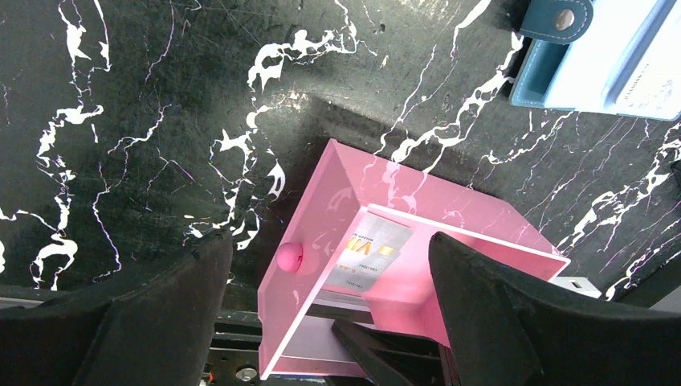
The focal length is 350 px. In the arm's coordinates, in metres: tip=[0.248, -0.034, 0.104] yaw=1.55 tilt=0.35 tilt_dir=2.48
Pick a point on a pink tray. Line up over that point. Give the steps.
Pink tray: pixel (360, 185)
Where the gripper would land: (300, 146)
Gap right in the image ~ 0.025 m
Gap up in the image ~ 0.000 m
Image right, in the arm's axes = (cos(yaw), sin(yaw)) = (cos(1.55), sin(1.55)) = (0.021, 1.000)
Image up, in the arm's axes = (-sin(yaw), cos(yaw)) = (-1.000, 0.021)
Move = gap right * image right + gap up * image up = 0.025 * (0.021, 1.000) + 0.000 * (-1.000, 0.021) = (0.001, 0.025) m
Goal = tip + move = (0.248, -0.034) + (0.001, 0.025) = (0.249, -0.009) m
Length of the move = sqrt(0.001**2 + 0.025**2) = 0.025 m
Lined up before moving (within 0.02 m)? 0.025 >= 0.02, so no
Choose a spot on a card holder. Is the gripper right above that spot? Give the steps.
Card holder: pixel (601, 67)
Where the gripper would land: (300, 146)
Gap right in the image ~ 0.193 m
Gap up in the image ~ 0.043 m
Image right, in the arm's axes = (cos(yaw), sin(yaw)) = (cos(1.55), sin(1.55)) = (0.021, 1.000)
Image up, in the arm's axes = (-sin(yaw), cos(yaw)) = (-1.000, 0.021)
Move = gap right * image right + gap up * image up = 0.193 * (0.021, 1.000) + 0.043 * (-1.000, 0.021) = (-0.039, 0.194) m
Goal = tip + move = (0.248, -0.034) + (-0.039, 0.194) = (0.209, 0.160) m
Length of the move = sqrt((-0.039)**2 + 0.194**2) = 0.198 m
Lined up (within 0.02 m)? 0.198 >= 0.02, so no
